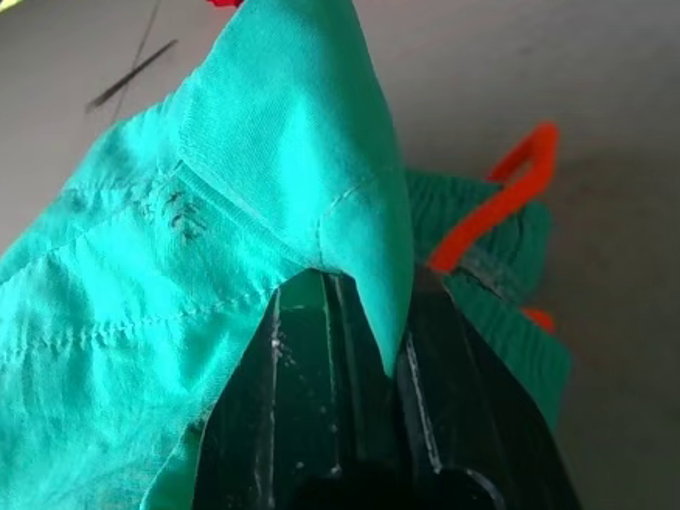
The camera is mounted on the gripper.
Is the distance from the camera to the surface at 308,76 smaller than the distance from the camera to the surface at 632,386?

Yes.

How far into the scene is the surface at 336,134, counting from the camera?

77 millimetres.

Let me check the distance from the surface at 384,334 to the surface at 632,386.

76 millimetres.

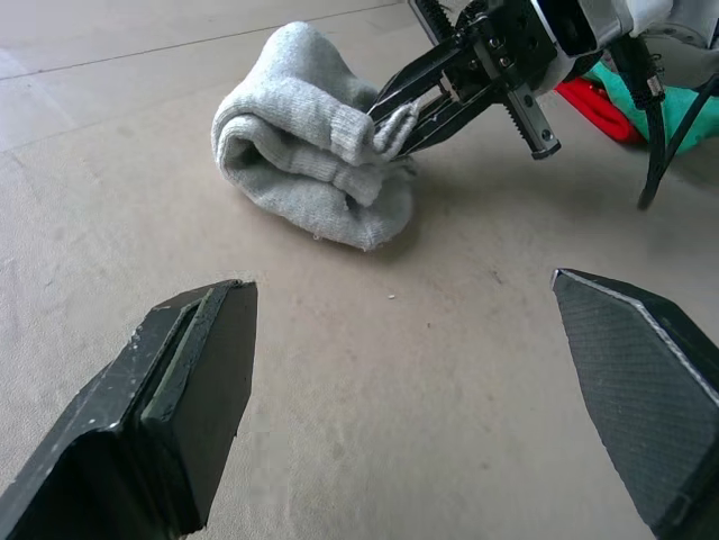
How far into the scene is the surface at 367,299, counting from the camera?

185 millimetres.

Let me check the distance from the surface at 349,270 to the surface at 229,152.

71 millimetres.

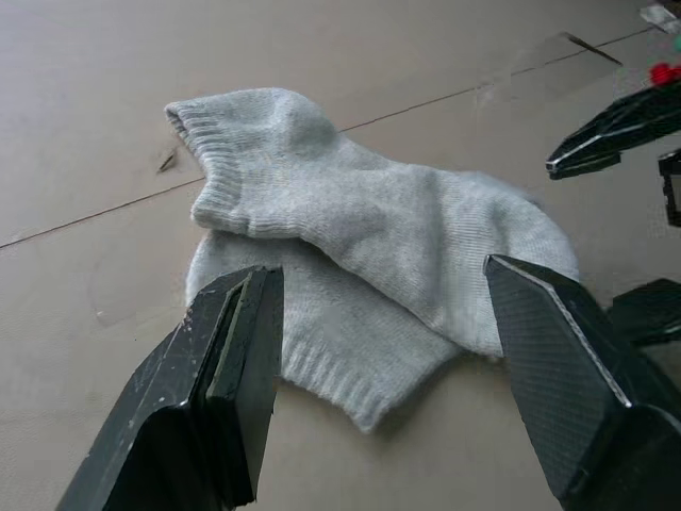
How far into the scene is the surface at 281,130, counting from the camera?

215 millimetres.

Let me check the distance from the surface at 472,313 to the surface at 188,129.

160 millimetres.

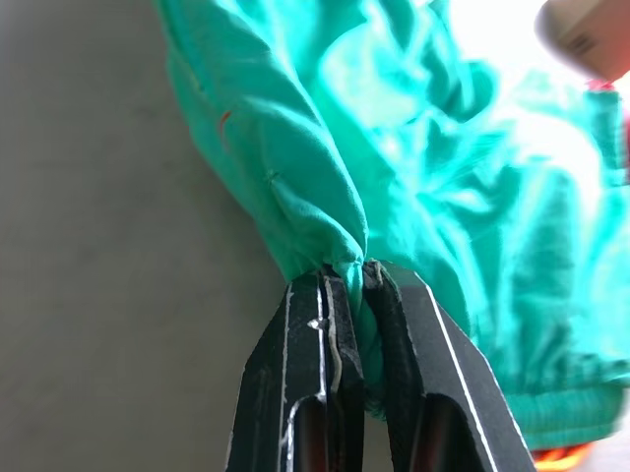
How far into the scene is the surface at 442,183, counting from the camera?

166 millimetres.

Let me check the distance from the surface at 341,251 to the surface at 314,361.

30 millimetres.

